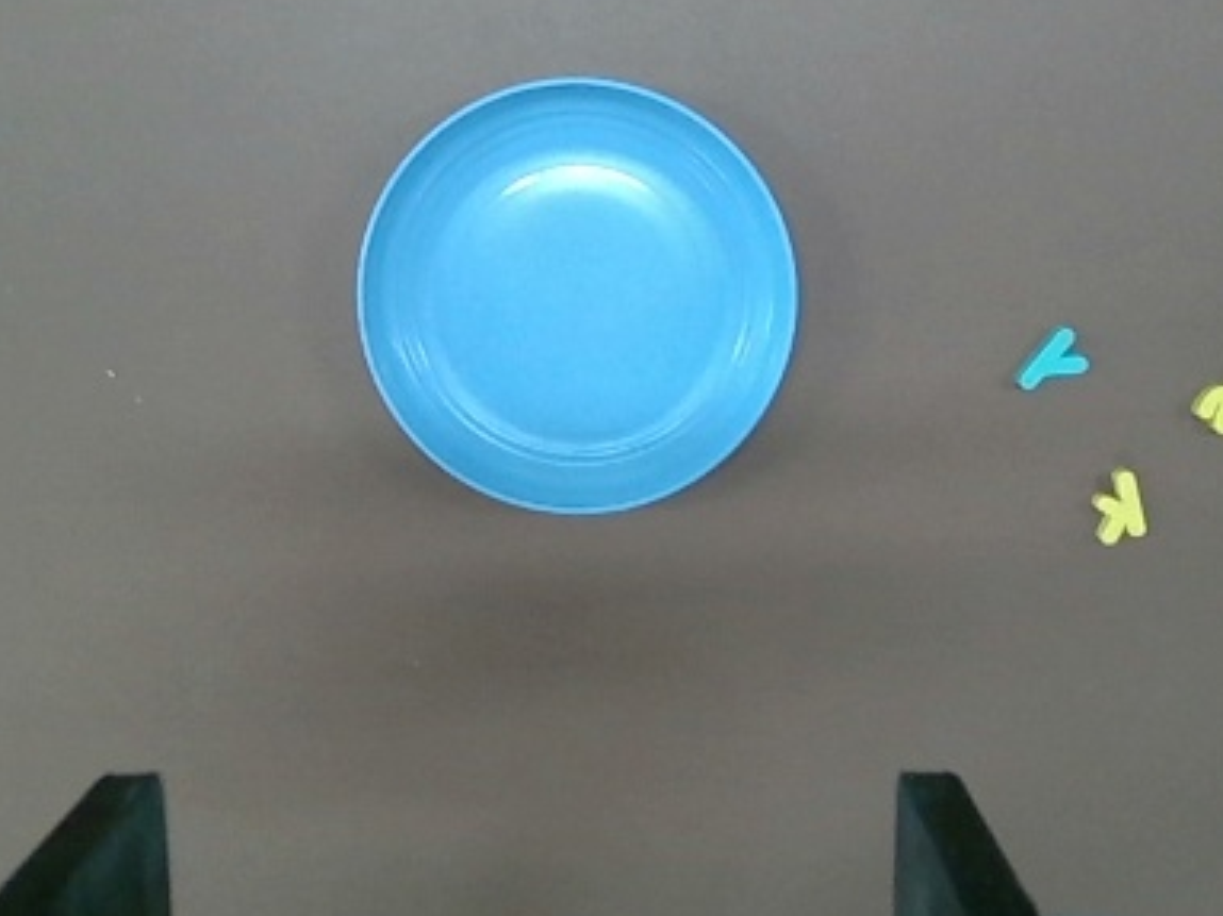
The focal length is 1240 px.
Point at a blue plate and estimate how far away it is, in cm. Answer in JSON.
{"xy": [579, 256], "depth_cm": 57.3}
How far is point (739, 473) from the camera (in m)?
0.59
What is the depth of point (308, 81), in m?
0.57
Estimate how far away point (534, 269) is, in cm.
57.3
